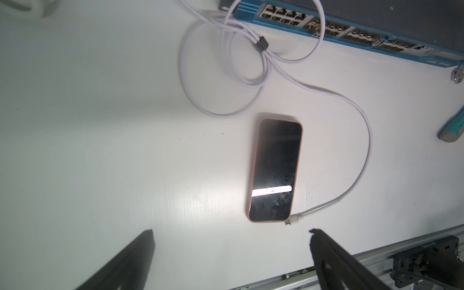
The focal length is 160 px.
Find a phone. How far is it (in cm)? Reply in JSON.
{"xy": [278, 143], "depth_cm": 24.0}
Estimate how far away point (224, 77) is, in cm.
22.0
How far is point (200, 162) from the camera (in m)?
0.225
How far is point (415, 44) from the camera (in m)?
0.250
